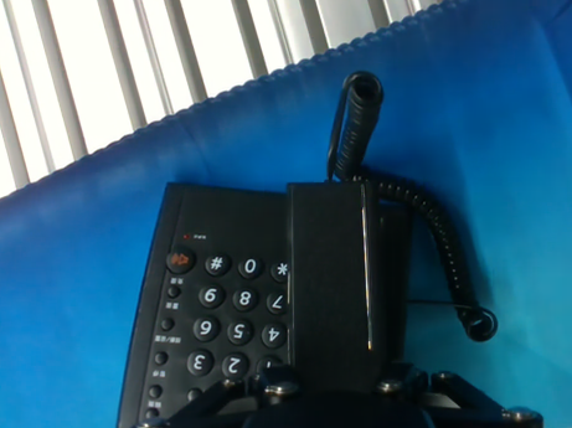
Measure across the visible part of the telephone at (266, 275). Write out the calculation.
Real span ≈ 18.2 cm
Opposite edges: (131, 338), (435, 199)
Span in the image = √((435 - 131)² + (338 - 199)²) = 334 px
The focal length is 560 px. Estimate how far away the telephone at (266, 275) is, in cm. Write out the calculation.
Depth = focal length · real span / span in the image = 560 · 18.2 / 334 = 30.5 cm
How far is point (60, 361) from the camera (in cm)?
33.5
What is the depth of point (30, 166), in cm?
34.0
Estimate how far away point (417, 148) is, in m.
0.332
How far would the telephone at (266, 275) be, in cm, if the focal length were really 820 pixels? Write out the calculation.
Depth = focal length · real span / span in the image = 820 · 18.2 / 334 = 44.7 cm
